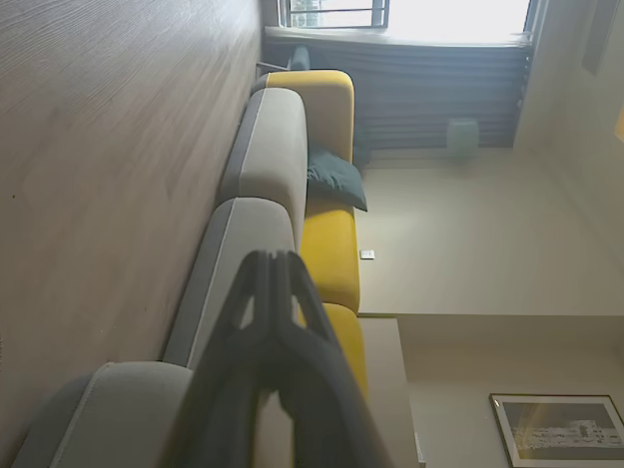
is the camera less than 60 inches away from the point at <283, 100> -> no
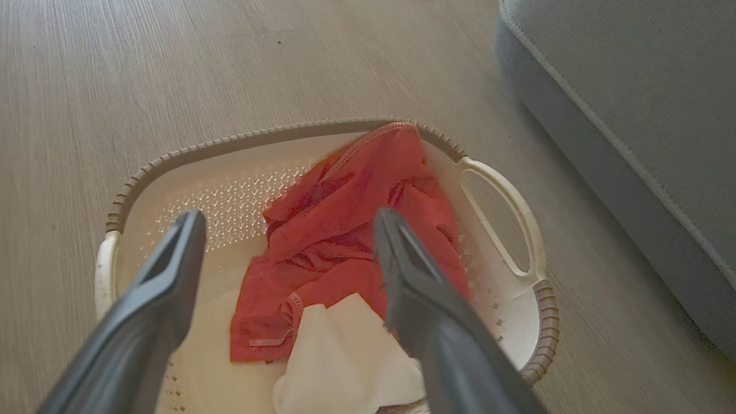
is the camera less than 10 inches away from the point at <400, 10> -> no
